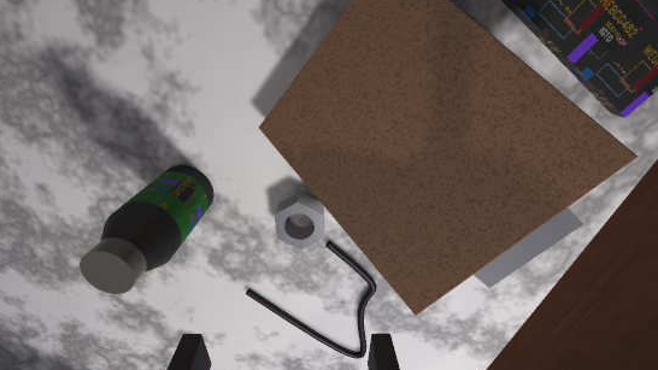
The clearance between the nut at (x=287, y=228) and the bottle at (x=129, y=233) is 2.2 in.
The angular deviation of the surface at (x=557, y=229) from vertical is 90 degrees.
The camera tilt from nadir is 24 degrees.
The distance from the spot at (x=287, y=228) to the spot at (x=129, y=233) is 4.6 in.
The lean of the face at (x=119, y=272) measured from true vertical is 90 degrees.
